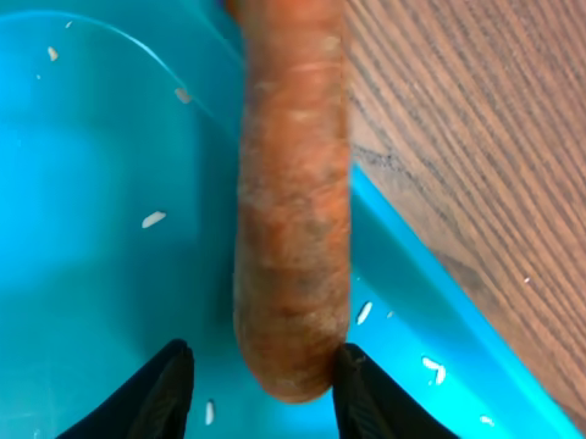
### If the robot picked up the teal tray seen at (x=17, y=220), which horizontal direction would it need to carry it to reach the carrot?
right

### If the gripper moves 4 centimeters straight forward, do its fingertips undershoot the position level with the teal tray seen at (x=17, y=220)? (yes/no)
no

